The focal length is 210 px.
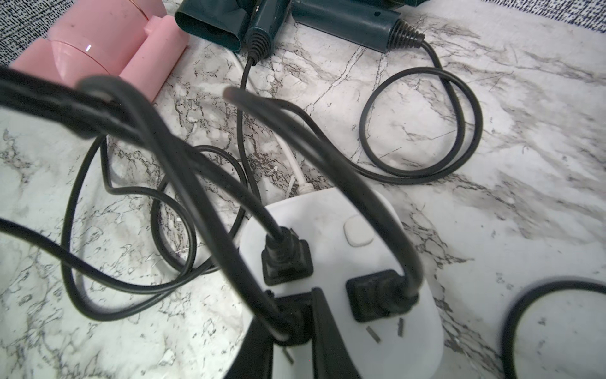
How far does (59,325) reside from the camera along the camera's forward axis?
0.144 meters

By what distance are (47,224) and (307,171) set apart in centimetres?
22.2

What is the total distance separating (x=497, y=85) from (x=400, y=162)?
0.115m

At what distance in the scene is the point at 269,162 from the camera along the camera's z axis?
0.584 ft

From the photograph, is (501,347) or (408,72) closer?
(501,347)

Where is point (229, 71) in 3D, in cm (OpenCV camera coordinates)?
(-7.1, -11.4, 22.9)

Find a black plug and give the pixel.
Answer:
(294, 311)

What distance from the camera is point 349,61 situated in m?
0.214

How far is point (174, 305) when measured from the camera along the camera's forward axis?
14.1 cm

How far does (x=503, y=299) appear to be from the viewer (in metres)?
0.123

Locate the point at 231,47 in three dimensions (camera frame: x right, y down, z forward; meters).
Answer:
(-0.067, -0.133, 0.222)

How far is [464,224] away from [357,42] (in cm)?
18.4

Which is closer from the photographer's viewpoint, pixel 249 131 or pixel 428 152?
pixel 428 152

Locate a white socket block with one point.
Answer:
(329, 218)

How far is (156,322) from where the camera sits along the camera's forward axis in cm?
13.8

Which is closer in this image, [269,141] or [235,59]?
[269,141]

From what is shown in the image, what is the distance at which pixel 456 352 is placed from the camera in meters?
0.116

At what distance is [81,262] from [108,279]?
0.023 m

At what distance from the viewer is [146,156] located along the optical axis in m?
0.197

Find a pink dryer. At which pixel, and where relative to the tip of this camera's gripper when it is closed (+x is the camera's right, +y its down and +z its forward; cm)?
[98, 43], offset (-19.1, -17.7, 10.9)
